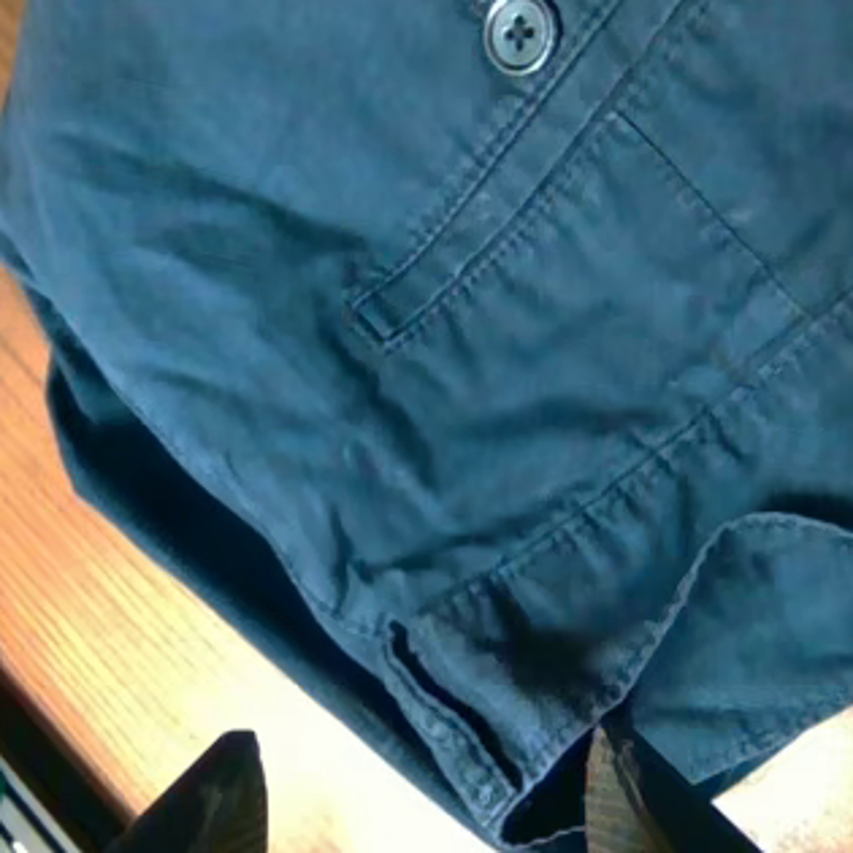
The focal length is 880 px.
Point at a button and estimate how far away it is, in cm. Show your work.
Position in the image: (515, 58)
Edge pixels: (486, 33), (556, 33)
Apparent size = 556 - 486 = 70 px
Real size ≈ 1.4 cm
Depth = focal length * real size / apparent size = 880 * 1.4 / 70 = 17.6 cm
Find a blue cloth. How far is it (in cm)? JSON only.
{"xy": [624, 380], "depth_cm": 17.4}
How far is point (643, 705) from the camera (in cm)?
18.1
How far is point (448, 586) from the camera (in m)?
0.188
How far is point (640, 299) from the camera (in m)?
0.169
